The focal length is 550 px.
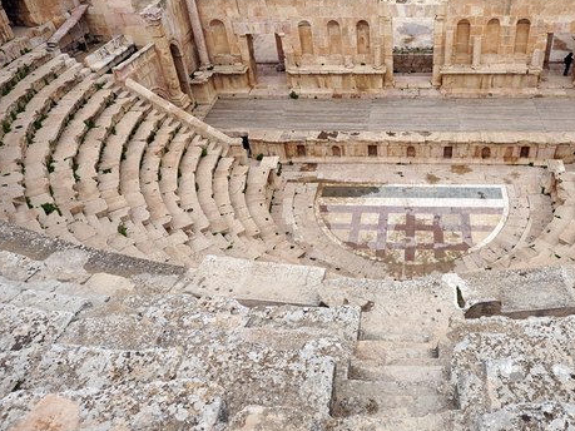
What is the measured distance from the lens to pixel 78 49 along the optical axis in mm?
17975

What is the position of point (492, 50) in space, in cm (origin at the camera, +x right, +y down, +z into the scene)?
(671, -537, 1671)

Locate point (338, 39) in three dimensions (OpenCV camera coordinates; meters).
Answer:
(1.75, -5.66, 17.38)

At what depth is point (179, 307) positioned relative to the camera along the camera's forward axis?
5.86 metres

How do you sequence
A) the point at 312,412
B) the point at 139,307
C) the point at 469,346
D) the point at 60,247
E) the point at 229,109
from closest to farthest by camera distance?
the point at 312,412
the point at 469,346
the point at 139,307
the point at 60,247
the point at 229,109

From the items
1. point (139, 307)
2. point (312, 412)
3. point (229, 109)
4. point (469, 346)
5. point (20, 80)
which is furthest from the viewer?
point (229, 109)

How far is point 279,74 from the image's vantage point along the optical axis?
19567 mm

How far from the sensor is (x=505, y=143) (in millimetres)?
14379

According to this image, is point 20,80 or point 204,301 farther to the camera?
point 20,80

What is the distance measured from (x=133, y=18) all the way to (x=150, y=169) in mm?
6680

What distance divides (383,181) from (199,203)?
4952mm

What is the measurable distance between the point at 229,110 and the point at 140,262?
10816 mm

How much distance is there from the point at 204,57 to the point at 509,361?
16722 millimetres

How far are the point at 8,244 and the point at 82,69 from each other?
27.5 feet

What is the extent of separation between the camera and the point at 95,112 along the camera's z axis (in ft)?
45.7

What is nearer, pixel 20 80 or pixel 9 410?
pixel 9 410

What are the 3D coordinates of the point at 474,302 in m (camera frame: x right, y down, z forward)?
(2.37, 1.09, 6.58)

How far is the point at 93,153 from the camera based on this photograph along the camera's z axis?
1267 cm

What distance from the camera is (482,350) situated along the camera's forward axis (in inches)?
172

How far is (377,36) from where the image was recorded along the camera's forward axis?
16946 mm

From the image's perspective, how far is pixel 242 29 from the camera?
17903 millimetres

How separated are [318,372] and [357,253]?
9.01 m

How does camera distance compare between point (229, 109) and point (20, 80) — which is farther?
point (229, 109)
